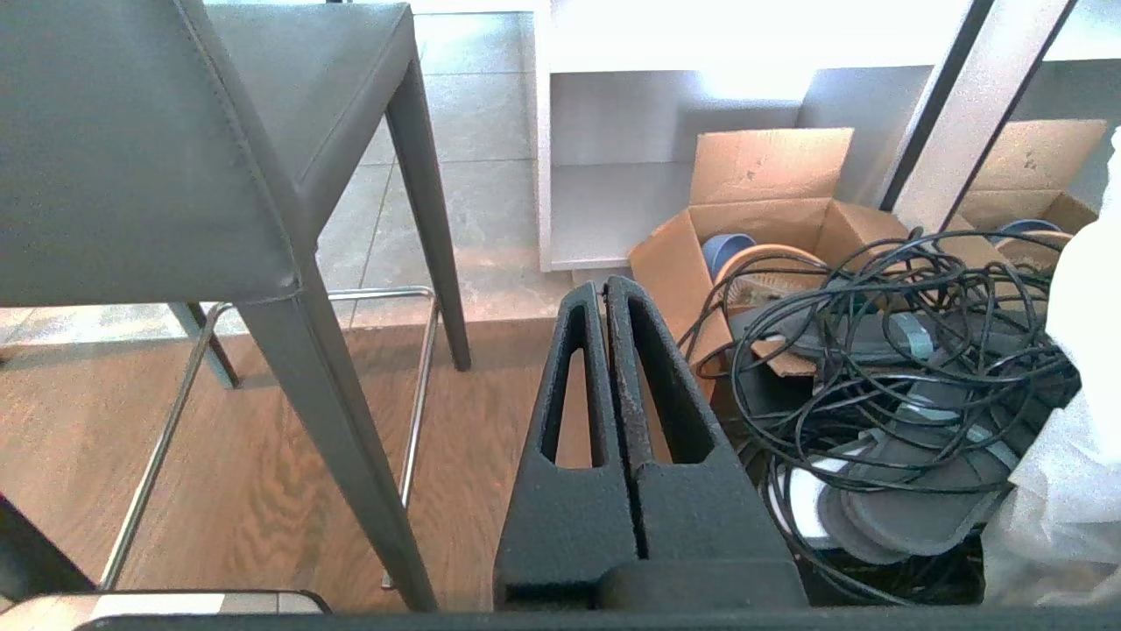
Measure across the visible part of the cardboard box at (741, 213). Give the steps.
True span ~ 36.0 cm
Edges: (631, 263), (840, 169)
Span in the image = sqrt((840 - 631)**2 + (263 - 169)**2) = 229 px
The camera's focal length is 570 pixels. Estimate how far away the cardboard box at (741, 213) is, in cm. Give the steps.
Depth = focal length * true span / span in the image = 570 * 36.0 / 229 = 89.6 cm
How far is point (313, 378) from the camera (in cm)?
34.7
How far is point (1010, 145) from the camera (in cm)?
88.0
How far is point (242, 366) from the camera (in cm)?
95.7
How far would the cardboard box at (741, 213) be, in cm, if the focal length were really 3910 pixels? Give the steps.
Depth = focal length * true span / span in the image = 3910 * 36.0 / 229 = 614.7 cm
